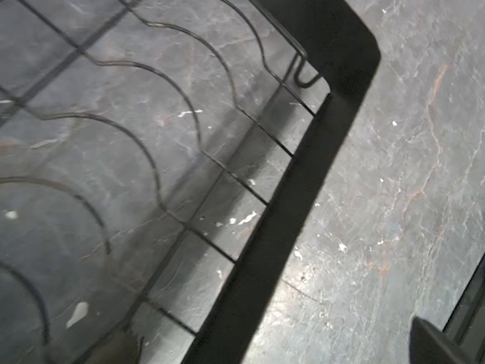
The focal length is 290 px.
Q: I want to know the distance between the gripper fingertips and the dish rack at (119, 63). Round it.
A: 6 in
